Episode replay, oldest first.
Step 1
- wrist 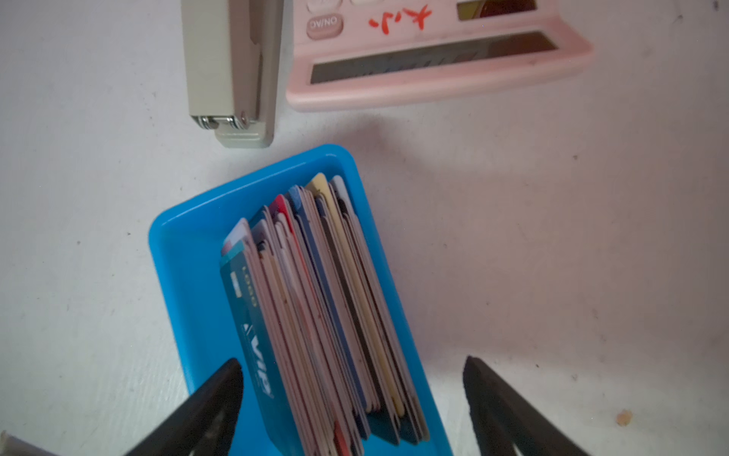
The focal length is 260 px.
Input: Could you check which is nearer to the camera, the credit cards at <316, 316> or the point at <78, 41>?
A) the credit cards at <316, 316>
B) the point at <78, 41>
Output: A)
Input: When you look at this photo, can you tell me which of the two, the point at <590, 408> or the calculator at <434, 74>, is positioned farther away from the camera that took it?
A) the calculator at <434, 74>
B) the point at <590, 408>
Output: B)
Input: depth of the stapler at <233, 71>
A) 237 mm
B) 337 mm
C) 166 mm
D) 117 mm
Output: D)
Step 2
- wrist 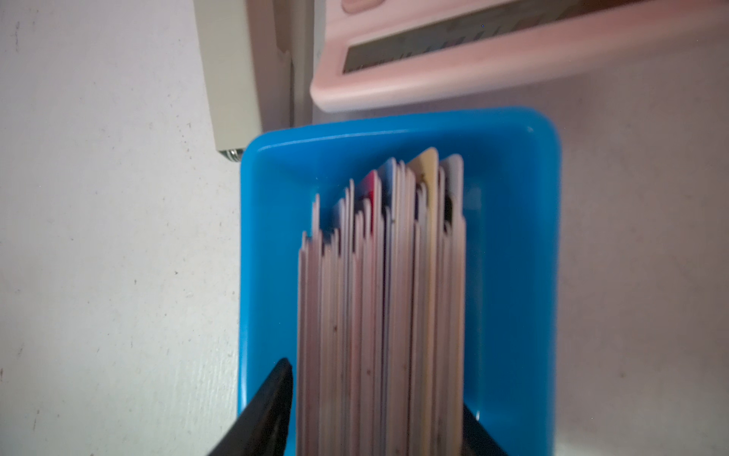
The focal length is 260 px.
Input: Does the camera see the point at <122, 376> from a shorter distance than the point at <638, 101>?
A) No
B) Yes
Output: A)
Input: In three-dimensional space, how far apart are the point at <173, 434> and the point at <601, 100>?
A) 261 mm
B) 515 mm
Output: A)
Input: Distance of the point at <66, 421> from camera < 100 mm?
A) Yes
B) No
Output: B)
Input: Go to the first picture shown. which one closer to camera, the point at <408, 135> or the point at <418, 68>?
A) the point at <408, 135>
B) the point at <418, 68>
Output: B)
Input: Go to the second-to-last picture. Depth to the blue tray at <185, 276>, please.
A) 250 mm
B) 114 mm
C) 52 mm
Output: B)
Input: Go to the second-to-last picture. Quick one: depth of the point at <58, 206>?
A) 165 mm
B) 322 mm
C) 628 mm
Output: A)
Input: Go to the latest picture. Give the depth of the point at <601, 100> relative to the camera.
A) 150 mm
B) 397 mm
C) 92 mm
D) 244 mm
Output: C)
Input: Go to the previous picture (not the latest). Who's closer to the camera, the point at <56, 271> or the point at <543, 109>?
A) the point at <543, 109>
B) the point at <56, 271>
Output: A)
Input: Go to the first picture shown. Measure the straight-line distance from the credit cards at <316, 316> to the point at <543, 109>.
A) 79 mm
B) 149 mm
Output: B)
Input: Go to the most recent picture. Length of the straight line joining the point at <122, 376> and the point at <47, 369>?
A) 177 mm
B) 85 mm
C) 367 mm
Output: B)
